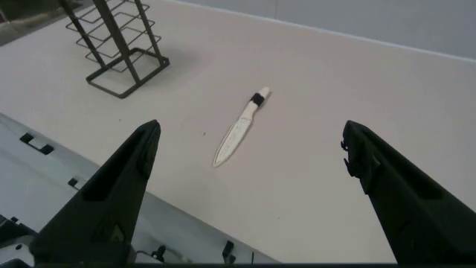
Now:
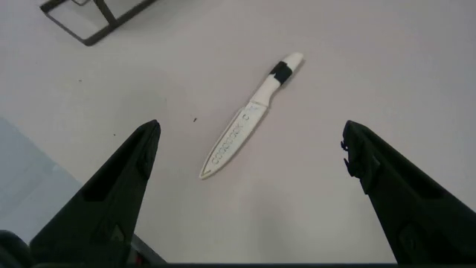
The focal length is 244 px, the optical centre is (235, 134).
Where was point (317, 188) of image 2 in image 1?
[292, 163]
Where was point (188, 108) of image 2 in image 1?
[198, 127]
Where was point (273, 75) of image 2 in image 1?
[252, 101]
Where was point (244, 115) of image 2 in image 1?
[237, 126]
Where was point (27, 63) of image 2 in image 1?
[78, 114]
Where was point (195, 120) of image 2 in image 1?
[204, 134]
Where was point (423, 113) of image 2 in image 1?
[351, 112]
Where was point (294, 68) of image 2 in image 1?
[265, 96]
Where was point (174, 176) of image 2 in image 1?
[195, 168]
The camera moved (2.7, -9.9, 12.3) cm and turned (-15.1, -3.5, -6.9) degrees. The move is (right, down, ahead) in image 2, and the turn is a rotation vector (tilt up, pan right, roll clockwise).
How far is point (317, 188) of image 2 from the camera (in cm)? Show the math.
In image 1: (292, 163)
Lens distortion: small
With the camera's turn undone = (292, 163) rotated by (15.1, 3.5, 6.9) degrees = (308, 106)
Shift in y = 106 - 188 = -82 px
Pixels from centre = 106 - 134 = -28 px
Depth = (focal length * move down - pixels from centre * move ahead) / shift = (244 * (-9.9) - (-28) * 12.3) / (-82) = (-2415.6 - (-344.4)) / (-82) = -2071.2 / (-82) = 25.3 cm
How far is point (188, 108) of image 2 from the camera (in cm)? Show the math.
In image 1: (198, 127)
Lens distortion: small
With the camera's turn undone = (198, 127) rotated by (15.1, 3.5, 6.9) degrees = (217, 57)
Shift in y = 57 - 108 = -51 px
Pixels from centre = 57 - 134 = -77 px
Depth = (focal length * move down - pixels from centre * move ahead) / shift = (244 * (-9.9) - (-77) * 12.3) / (-51) = (-2415.6 - (-947.1)) / (-51) = -1468.5 / (-51) = 28.8 cm
